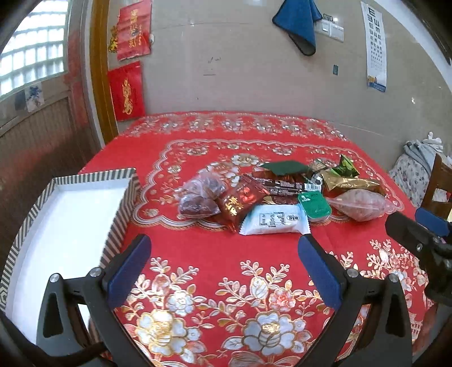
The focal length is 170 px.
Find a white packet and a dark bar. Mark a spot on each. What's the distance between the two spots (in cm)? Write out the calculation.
White packet: pixel (273, 220), depth ~ 20.9 cm
Dark bar: pixel (285, 185), depth ~ 25.6 cm
Offset across the image ~ 5.6 cm
Depth offset = 25.6 - 20.9 = 4.7 cm
Straight-line distance = sqrt(offset across the image**2 + depth offset**2) = sqrt(5.6**2 + 4.7**2) = 7.3 cm
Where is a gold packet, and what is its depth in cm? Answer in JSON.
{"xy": [352, 183], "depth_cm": 25.4}
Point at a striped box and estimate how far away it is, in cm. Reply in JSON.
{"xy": [124, 203], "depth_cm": 20.6}
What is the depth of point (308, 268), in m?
0.088
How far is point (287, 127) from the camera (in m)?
0.546
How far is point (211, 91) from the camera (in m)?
0.631
